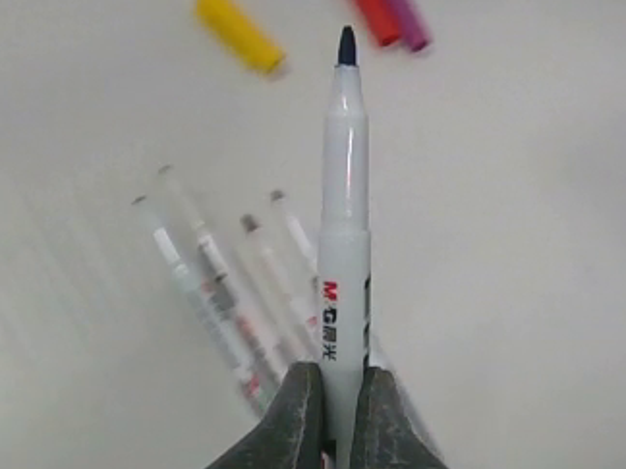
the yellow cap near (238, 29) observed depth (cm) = 31
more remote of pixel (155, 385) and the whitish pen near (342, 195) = pixel (155, 385)
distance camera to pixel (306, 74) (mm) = 321
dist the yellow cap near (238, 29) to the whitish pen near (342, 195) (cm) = 19
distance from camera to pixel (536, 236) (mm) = 326
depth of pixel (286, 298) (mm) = 276
